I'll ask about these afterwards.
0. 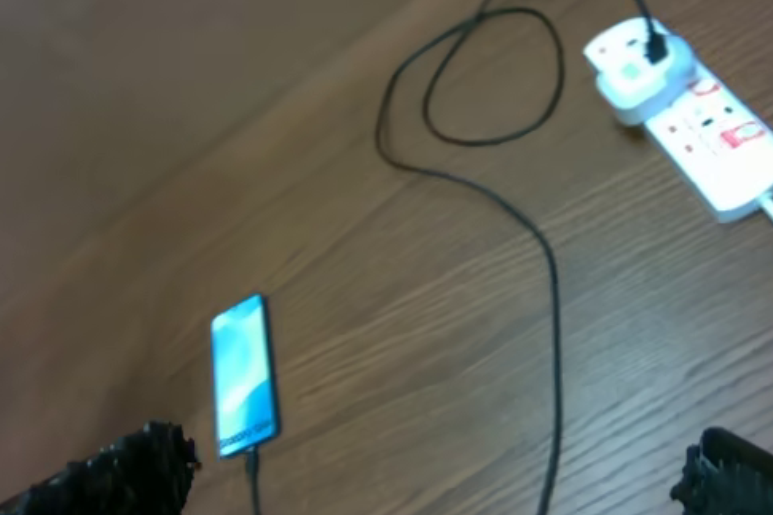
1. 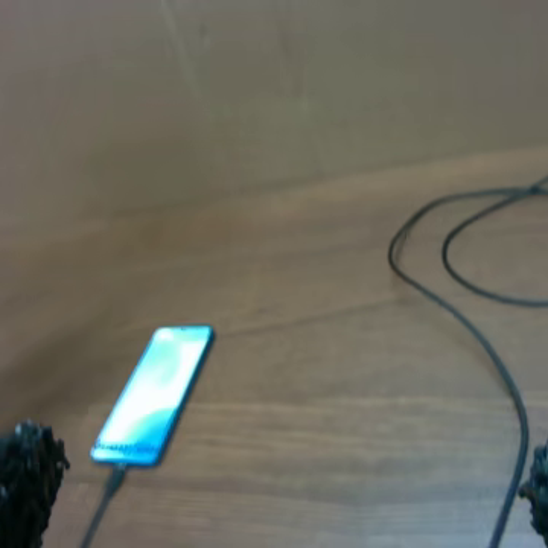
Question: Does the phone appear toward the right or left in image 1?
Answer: Left.

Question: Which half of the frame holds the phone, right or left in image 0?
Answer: Left.

